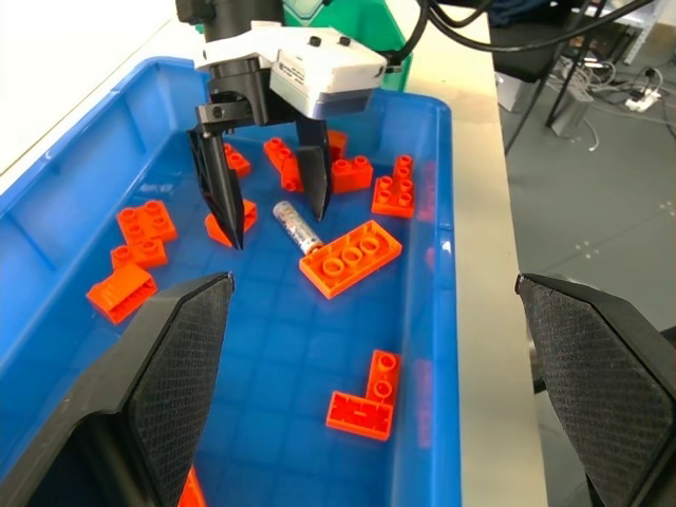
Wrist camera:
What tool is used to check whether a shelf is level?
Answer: A spirit level
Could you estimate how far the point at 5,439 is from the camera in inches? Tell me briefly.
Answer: Somewhere near 7.3 inches.
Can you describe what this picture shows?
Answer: A black and white robot gripper hangs over a blue bin holding scattered orange toy bricks and a small silvery cylinder, with part of another gripper at the edges of the view.
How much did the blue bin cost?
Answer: The photo can't tell me what the bin cost.
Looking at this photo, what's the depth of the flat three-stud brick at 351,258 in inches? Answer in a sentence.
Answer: I'd say 10.1 inches.
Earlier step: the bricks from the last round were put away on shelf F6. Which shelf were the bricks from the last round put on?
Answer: They were put on shelf F6.
